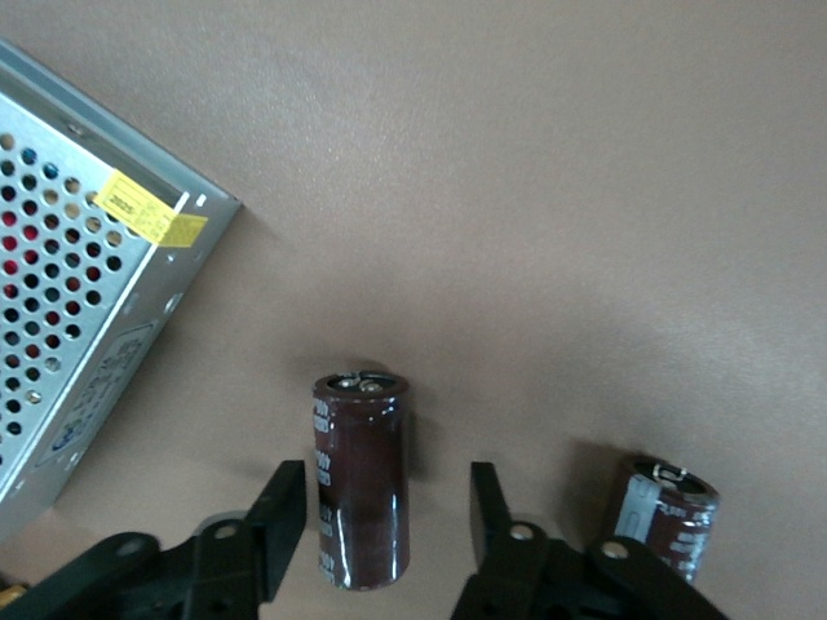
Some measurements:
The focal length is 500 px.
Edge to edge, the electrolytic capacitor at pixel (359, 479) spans 1.1 inches.
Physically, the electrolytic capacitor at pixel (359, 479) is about 2.6 inches in length.
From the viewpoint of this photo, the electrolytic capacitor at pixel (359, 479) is 5.6 inches away.
